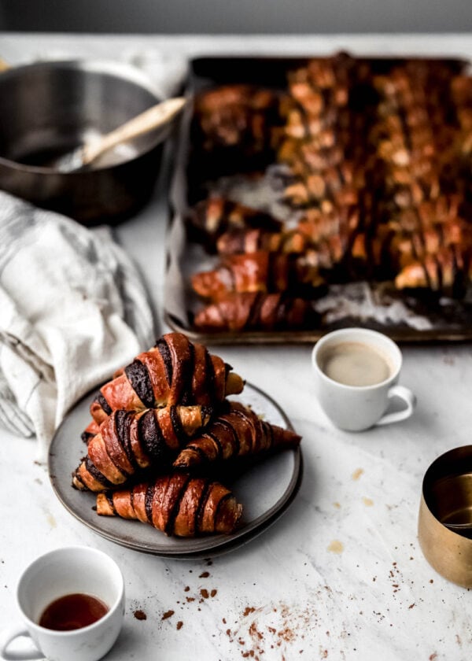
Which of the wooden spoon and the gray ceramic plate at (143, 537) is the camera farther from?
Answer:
wooden spoon
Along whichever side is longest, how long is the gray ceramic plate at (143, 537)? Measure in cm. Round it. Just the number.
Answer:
19
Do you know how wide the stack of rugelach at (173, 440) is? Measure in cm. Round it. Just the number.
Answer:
16
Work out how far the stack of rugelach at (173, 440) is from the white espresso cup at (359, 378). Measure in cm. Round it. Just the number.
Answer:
20
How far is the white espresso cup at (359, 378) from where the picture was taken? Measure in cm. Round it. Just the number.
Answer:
109
